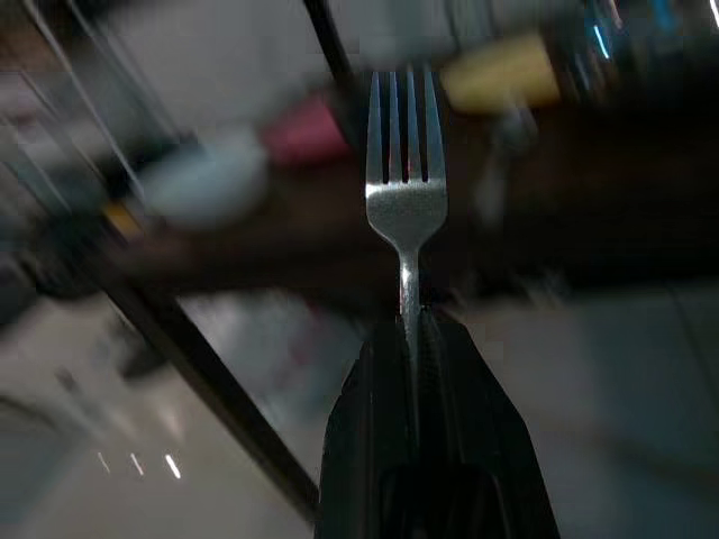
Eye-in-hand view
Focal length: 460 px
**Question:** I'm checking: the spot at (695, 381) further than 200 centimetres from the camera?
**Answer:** no

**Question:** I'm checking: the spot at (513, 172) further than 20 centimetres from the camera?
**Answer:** yes

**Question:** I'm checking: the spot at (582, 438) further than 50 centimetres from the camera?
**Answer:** yes

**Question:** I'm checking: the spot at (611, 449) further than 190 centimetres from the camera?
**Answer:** no

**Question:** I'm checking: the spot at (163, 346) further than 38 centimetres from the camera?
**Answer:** yes

